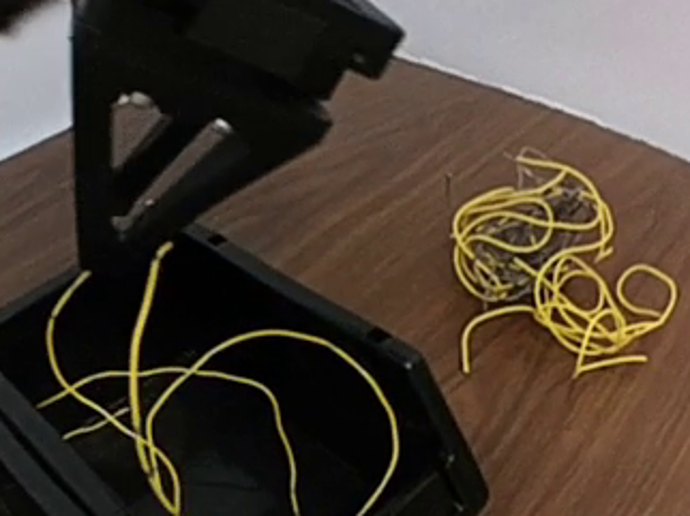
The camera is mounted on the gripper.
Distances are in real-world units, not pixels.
1. How far are the point at (290, 97) and the point at (558, 24) from each other? No need to be exact.
21 in
2. How far off is the point at (99, 28) from whoever took this picture? No need to be exact.
6 in
3. how far away is the point at (256, 159) from the camera in this shot
No need to be exact.
7 in
4. Find the depth of the point at (558, 24). No need to be exact.
25 in
5. camera distance: the point at (583, 330) less than the point at (290, 97)? Return a boolean.
false
